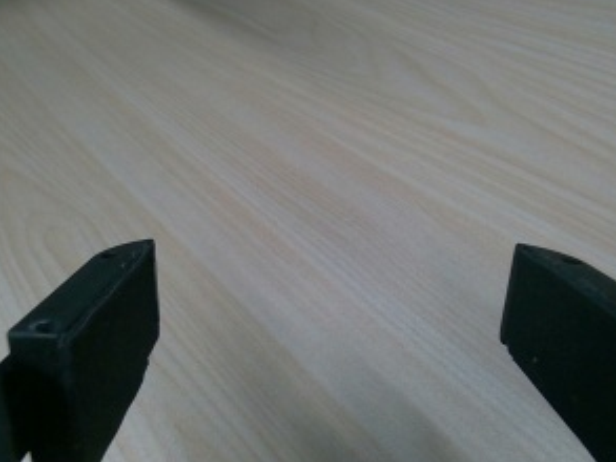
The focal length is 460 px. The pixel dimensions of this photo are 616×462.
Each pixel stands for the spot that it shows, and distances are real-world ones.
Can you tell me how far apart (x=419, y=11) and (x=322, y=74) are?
0.252ft

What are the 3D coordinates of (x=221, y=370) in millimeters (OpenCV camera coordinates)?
(-28, 44, 144)

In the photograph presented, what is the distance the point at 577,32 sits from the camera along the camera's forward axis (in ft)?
0.781

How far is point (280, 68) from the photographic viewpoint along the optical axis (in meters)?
0.238

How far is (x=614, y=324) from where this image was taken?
7.1 cm

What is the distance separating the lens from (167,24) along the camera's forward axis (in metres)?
0.275

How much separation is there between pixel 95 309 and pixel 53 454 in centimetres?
2.1

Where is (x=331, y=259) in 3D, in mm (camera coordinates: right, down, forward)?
(8, 10, 167)

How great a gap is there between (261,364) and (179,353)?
28mm

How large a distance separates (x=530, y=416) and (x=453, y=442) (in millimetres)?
23

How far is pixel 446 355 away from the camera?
14.3cm

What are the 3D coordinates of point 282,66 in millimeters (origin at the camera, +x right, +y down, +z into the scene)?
(-14, -87, 240)

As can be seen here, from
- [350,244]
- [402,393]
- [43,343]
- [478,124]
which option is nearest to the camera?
[43,343]

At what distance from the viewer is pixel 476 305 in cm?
15.2

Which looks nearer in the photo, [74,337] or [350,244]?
[74,337]

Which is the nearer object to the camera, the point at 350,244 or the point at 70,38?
the point at 350,244

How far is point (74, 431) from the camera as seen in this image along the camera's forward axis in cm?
6.3

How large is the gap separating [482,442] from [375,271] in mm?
61

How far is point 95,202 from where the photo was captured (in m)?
0.191

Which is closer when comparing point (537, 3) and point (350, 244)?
point (350, 244)

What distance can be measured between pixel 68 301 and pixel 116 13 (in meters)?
0.281

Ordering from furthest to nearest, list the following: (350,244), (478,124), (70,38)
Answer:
1. (70,38)
2. (478,124)
3. (350,244)

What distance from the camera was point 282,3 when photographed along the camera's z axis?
0.278 meters
